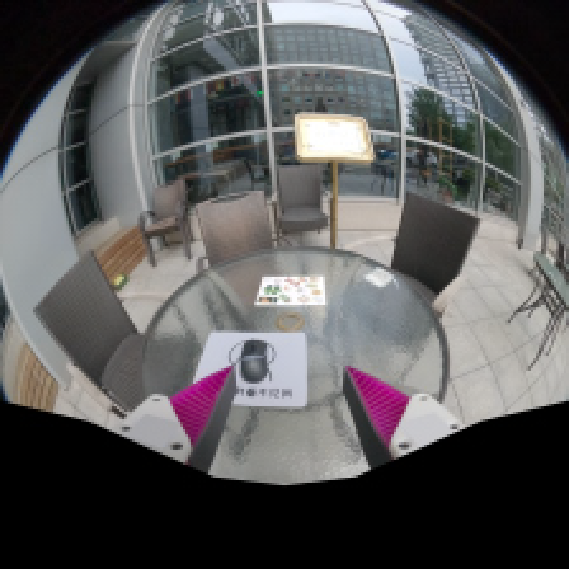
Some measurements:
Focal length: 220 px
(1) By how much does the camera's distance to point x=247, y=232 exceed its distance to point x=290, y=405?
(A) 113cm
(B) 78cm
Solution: (A) 113cm
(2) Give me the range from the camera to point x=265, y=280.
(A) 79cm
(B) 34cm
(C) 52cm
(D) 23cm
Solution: (A) 79cm
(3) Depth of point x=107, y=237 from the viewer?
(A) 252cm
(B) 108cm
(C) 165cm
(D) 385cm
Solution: (A) 252cm
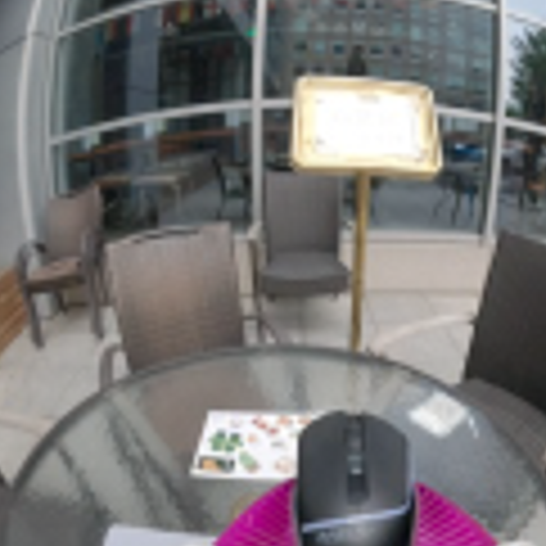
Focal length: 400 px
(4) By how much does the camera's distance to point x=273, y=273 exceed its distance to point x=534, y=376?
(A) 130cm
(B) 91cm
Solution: (A) 130cm
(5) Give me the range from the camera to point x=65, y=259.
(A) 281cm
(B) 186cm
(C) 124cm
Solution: (A) 281cm
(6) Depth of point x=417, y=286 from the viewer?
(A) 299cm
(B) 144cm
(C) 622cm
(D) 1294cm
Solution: (A) 299cm
